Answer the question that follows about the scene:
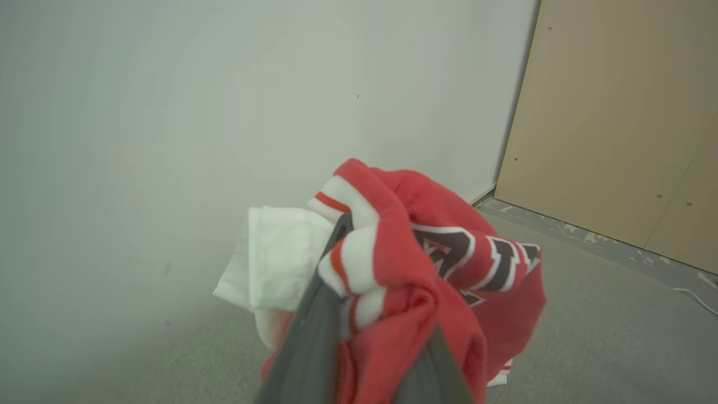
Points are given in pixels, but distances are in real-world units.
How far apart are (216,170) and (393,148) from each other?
0.414 m

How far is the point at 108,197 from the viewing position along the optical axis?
0.986 ft

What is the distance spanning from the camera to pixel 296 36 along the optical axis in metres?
0.414

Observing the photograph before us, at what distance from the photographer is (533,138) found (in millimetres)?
1029

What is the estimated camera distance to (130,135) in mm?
301

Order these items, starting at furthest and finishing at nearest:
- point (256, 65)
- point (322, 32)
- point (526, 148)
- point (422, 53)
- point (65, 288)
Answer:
point (526, 148)
point (422, 53)
point (322, 32)
point (256, 65)
point (65, 288)

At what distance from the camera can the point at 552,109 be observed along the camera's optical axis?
0.954m

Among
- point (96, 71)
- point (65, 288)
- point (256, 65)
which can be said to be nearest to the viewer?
point (96, 71)

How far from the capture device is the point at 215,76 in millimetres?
349

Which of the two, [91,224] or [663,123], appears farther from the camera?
[663,123]

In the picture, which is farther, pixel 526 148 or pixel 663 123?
pixel 526 148

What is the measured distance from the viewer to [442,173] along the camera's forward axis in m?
0.883

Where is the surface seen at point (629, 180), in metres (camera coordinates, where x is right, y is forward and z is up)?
(0.873, 0.846, 0.108)

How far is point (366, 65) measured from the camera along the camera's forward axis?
1.754 feet

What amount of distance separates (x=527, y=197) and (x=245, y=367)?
46.46 inches

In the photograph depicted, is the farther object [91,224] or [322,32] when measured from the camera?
[322,32]

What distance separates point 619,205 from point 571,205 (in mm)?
140

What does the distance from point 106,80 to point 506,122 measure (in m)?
1.325

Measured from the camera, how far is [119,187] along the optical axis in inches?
12.04

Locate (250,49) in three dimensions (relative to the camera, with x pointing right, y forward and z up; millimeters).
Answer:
(-154, 371, 230)

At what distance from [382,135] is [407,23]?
24.2 cm

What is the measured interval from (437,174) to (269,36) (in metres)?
0.614

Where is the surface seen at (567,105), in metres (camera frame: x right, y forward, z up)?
(0.717, 0.916, 0.376)
